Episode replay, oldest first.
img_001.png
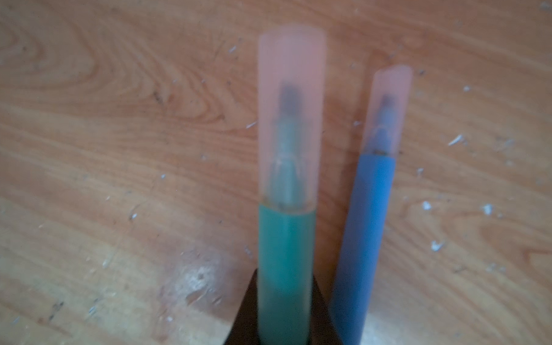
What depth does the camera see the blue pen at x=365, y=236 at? Approx. 8.8 centimetres
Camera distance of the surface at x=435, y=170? Approx. 9.5 centimetres
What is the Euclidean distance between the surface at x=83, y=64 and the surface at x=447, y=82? Approx. 18.4 centimetres
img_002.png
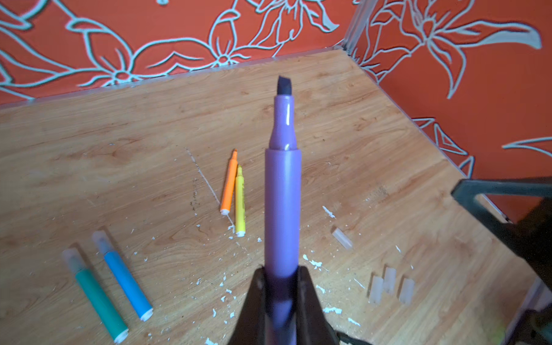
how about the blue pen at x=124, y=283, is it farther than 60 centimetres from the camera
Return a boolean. False
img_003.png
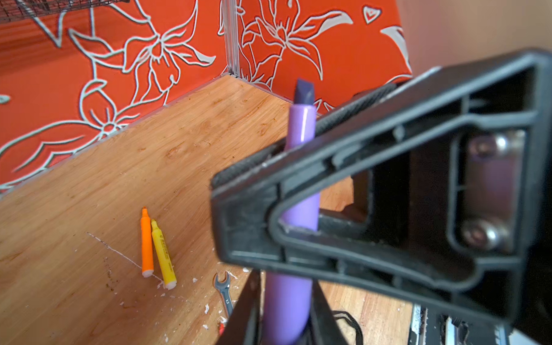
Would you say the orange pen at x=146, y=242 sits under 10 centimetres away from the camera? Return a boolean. False
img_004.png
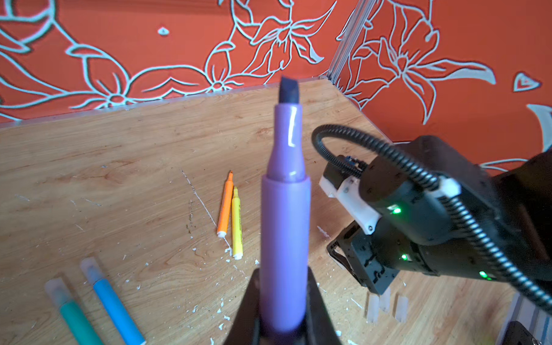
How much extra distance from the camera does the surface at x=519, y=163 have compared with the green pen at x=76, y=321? Approx. 21.9 centimetres
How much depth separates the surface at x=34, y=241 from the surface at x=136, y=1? Approx. 6.5 centimetres
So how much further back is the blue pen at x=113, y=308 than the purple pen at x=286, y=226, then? Approx. 20.6 centimetres
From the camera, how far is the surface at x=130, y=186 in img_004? Approx. 35.7 centimetres
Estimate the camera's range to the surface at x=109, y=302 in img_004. Approx. 26.4 centimetres
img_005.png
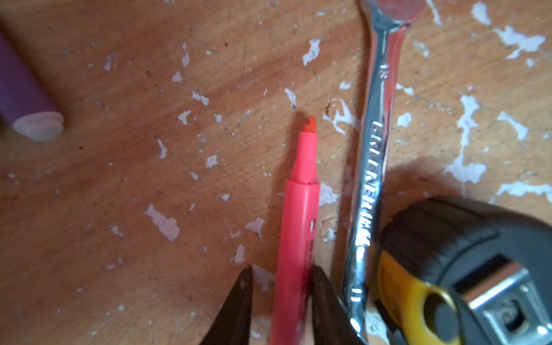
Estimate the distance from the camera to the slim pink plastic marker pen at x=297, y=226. Approx. 8.5 centimetres
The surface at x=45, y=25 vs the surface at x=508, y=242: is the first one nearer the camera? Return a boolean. False
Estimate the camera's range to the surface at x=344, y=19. Approx. 8.6 centimetres
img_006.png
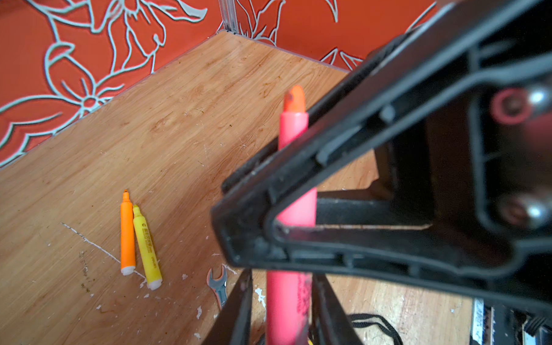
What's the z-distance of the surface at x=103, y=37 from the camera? Approx. 42.6 centimetres
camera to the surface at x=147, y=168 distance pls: Approx. 36.0 centimetres
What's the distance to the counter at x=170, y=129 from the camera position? Approx. 40.7 centimetres
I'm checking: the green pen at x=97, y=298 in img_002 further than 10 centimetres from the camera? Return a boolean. True
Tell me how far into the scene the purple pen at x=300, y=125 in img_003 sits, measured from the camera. Approx. 5.4 centimetres
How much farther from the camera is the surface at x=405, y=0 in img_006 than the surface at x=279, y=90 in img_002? 32.8 centimetres
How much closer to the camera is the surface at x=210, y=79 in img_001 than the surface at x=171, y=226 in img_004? 23.7 centimetres
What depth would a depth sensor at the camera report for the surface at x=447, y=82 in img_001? Approx. 9.4 centimetres
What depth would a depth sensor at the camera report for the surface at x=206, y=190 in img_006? Approx. 33.5 centimetres
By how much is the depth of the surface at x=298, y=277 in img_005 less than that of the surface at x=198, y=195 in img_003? 34.1 centimetres
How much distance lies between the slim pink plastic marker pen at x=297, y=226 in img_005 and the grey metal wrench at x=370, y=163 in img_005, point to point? Approx. 4.0 centimetres
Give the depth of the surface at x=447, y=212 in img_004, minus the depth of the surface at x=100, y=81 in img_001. 2.4 centimetres
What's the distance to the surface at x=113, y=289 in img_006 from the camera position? Approx. 26.6 centimetres
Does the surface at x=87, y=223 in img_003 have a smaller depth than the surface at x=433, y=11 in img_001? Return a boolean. False
